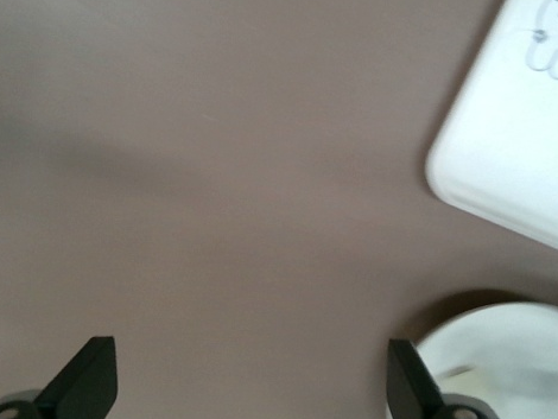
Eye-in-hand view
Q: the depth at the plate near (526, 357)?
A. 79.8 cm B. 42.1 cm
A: B
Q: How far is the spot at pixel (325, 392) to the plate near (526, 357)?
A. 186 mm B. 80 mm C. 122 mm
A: A
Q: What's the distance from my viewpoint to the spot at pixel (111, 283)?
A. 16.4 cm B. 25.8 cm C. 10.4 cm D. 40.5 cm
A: D
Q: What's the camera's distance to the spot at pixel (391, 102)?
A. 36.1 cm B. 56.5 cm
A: A
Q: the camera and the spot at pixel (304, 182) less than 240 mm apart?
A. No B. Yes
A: A
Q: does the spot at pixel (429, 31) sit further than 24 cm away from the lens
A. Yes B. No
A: A
